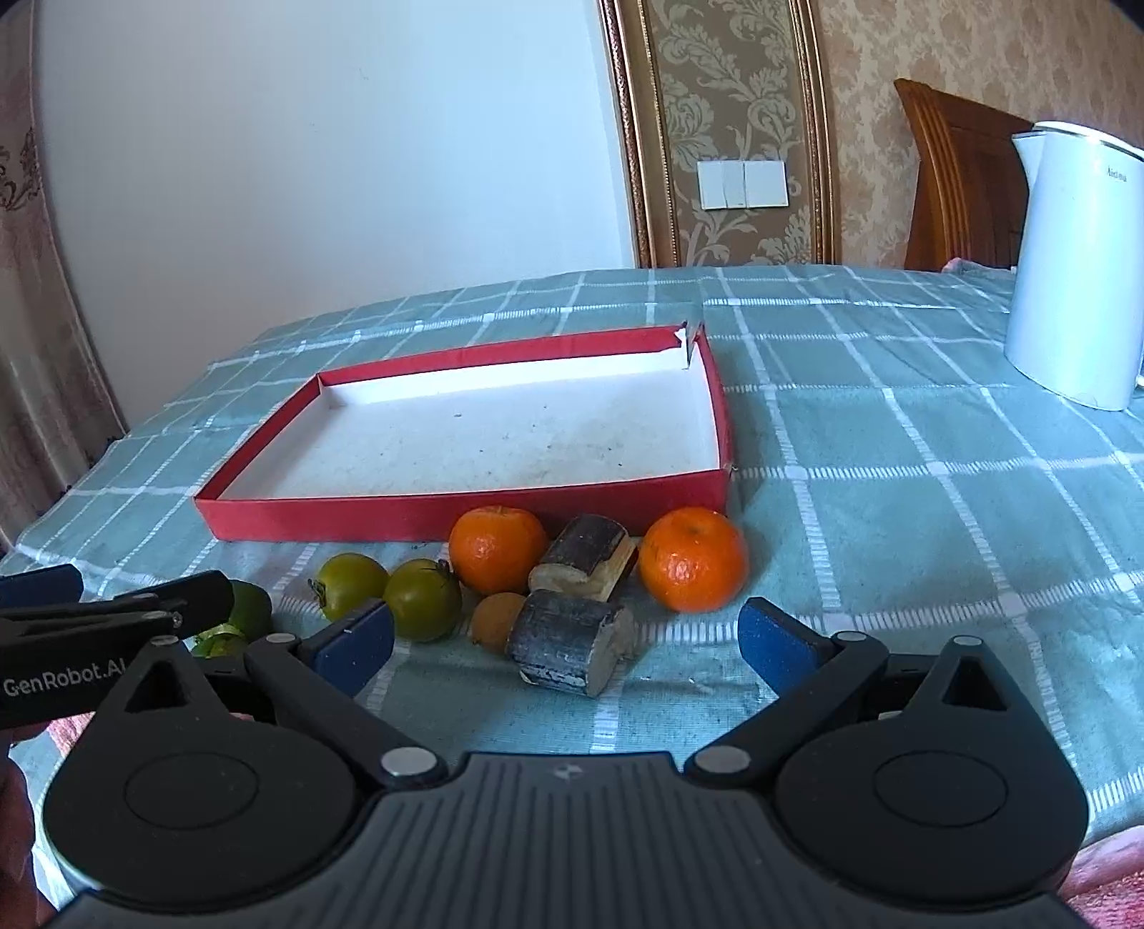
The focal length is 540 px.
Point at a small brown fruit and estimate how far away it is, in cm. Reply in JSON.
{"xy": [495, 621], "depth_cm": 19.5}
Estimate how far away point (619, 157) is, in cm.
78.0
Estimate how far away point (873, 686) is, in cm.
7.5
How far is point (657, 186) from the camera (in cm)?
79.4
